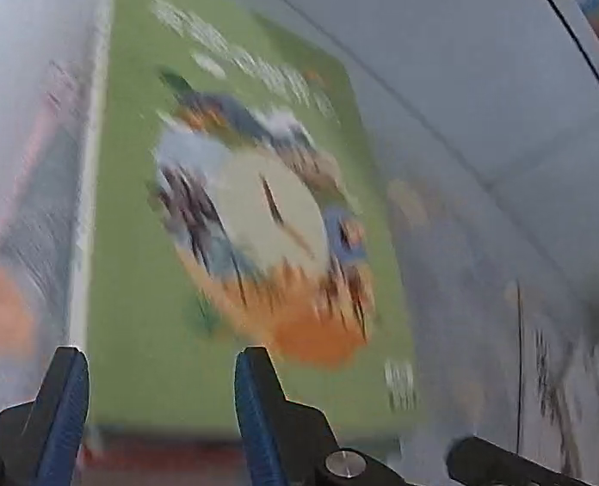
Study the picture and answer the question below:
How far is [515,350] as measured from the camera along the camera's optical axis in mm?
455

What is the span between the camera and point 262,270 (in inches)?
7.36

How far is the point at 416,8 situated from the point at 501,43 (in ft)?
0.279

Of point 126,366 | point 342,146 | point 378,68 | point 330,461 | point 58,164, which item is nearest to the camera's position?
point 330,461

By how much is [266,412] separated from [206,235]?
8.7cm

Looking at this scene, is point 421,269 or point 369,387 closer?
point 369,387

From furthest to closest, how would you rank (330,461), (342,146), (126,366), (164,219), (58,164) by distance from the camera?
(342,146) → (58,164) → (164,219) → (126,366) → (330,461)

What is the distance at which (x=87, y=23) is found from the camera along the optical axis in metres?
0.230

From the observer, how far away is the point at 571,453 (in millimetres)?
505

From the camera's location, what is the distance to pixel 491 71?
1.462 ft

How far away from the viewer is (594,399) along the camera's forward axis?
649 millimetres

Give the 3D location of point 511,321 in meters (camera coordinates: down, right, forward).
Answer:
(0.072, 0.204, 0.469)

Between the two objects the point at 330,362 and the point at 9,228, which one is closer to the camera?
the point at 9,228

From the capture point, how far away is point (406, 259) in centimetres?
35.5

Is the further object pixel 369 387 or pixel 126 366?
pixel 369 387

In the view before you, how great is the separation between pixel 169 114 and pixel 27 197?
6.1 centimetres

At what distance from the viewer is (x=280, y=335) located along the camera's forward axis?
18.2 centimetres

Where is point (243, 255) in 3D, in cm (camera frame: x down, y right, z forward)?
(0.4, -1.9, 18.2)

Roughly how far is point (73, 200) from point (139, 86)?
5.1cm

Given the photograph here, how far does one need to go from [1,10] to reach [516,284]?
0.503 m

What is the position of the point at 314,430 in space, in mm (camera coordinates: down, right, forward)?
(35, 4, 94)

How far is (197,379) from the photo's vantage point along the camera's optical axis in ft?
0.489

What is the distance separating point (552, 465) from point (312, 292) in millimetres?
405
